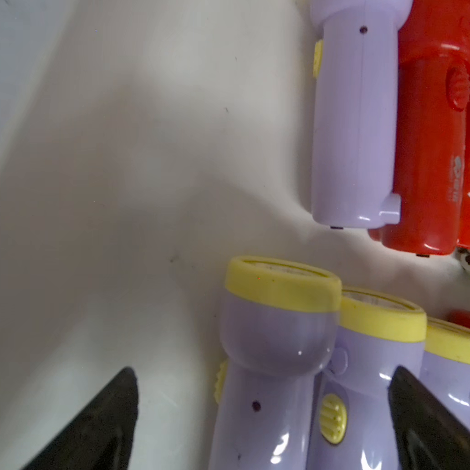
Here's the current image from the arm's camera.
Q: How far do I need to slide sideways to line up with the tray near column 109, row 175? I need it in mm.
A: left 59 mm
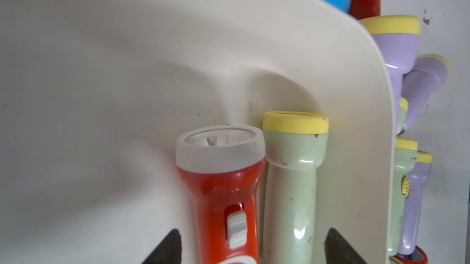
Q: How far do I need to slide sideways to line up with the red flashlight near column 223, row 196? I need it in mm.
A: left 14 mm
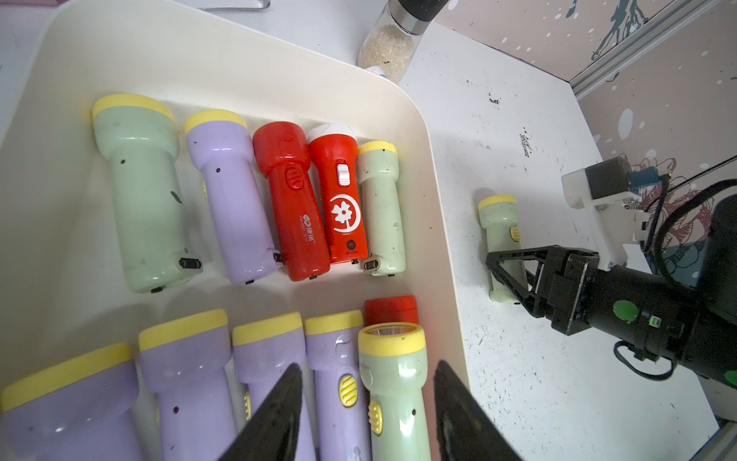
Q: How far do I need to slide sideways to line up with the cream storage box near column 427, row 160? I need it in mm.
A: right 55 mm
